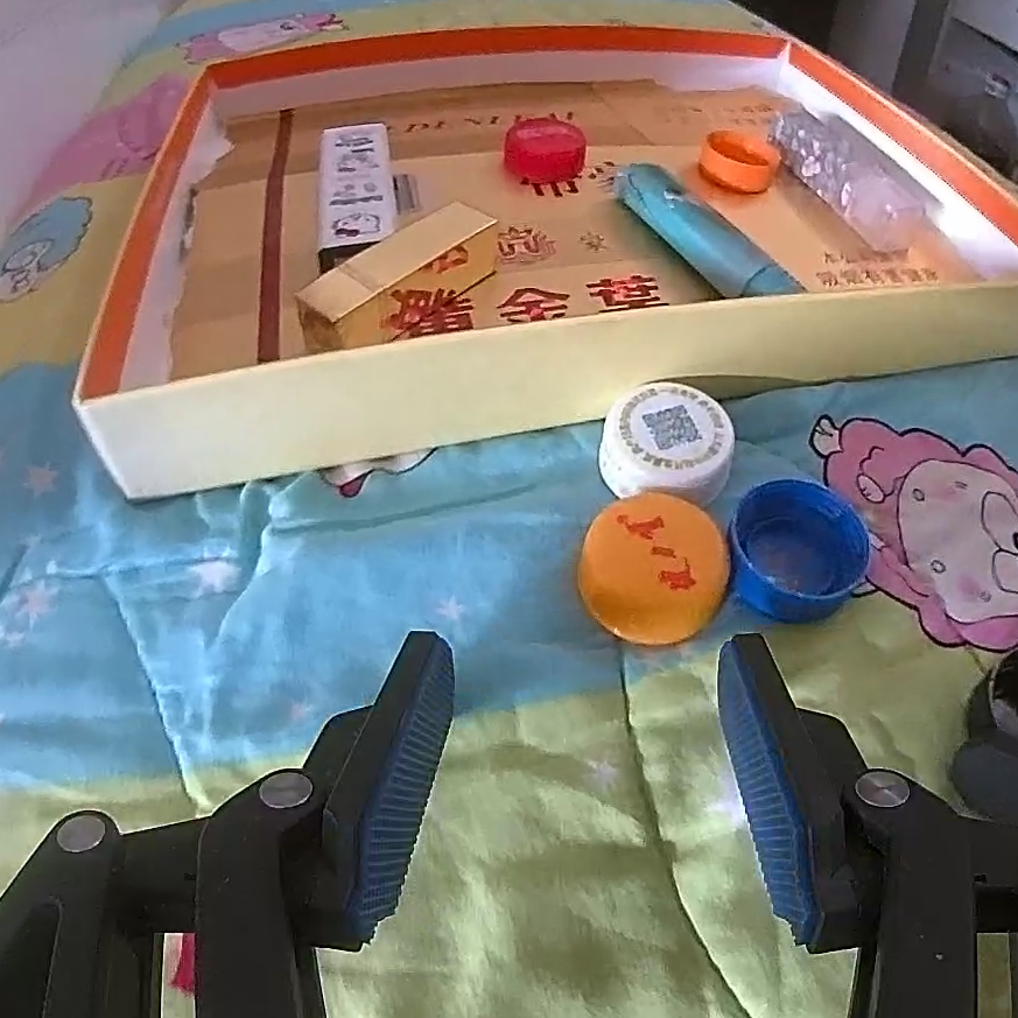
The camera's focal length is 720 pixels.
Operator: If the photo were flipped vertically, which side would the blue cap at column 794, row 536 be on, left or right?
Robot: right
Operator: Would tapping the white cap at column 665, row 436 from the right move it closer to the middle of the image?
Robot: yes
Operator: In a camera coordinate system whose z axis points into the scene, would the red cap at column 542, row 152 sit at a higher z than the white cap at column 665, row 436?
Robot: yes
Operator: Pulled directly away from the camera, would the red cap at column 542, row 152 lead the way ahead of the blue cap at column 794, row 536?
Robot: yes
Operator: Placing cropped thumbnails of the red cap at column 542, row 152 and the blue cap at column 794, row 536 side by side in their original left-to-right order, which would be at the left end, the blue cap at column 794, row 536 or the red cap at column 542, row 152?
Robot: the red cap
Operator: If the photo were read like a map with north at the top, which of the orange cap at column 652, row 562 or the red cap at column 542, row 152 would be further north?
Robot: the red cap
